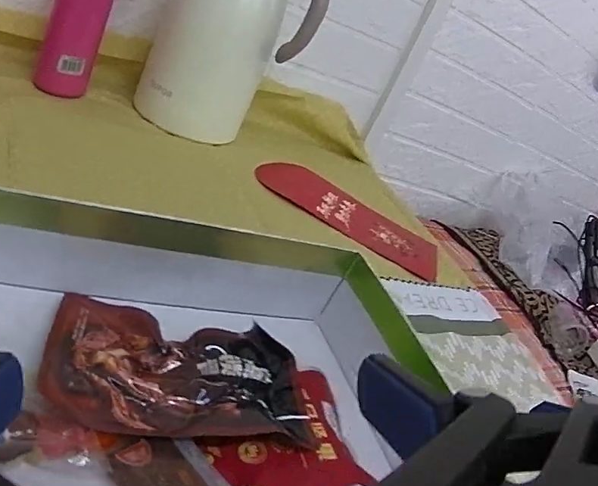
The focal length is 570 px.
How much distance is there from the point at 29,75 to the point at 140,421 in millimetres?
469

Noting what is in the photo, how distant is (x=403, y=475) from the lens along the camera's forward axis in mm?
74

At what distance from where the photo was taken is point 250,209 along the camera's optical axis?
0.544 meters

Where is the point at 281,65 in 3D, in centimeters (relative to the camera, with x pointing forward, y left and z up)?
(74.7, 1.9, 24.2)

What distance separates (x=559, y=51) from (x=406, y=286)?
679 millimetres

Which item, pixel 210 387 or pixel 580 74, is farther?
pixel 580 74

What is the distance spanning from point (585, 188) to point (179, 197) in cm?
110.3

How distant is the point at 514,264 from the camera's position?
0.964 meters

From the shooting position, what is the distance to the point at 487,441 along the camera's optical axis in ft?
0.277

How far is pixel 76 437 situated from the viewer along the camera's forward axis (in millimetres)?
236

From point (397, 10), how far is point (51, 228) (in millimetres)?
639

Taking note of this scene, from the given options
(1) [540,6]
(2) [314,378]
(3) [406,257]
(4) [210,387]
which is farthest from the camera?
(1) [540,6]

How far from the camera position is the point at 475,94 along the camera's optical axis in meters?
0.920

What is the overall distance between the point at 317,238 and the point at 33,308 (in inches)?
12.09

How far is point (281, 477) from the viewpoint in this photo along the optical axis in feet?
0.909

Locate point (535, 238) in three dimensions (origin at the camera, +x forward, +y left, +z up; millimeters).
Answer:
(979, -439, 6)

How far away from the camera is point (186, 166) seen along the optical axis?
1.833 feet

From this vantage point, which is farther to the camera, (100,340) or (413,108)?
(413,108)

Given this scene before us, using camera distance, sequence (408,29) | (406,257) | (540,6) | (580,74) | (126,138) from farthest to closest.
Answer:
(580,74) → (540,6) → (408,29) → (406,257) → (126,138)

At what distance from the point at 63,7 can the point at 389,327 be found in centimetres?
45.1

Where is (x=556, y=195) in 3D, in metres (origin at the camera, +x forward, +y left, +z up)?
(1.169, -0.582, 0.099)

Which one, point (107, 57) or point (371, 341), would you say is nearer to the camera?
point (371, 341)

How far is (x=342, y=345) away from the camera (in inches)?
15.86
